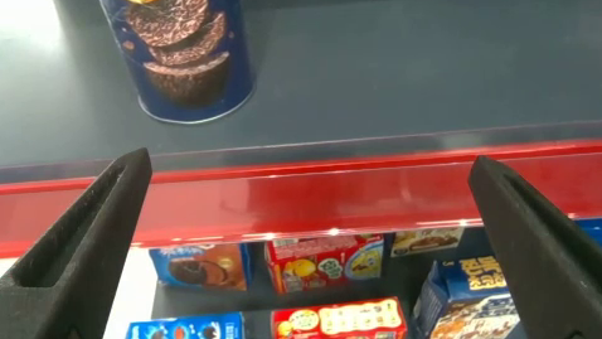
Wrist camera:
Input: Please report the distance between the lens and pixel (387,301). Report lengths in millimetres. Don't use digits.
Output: four hundred seventy-three millimetres
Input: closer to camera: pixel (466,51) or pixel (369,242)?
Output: pixel (466,51)
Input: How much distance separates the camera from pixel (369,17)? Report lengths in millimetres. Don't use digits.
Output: two hundred seventy-nine millimetres
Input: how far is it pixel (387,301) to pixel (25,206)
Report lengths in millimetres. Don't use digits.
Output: three hundred eighty-nine millimetres
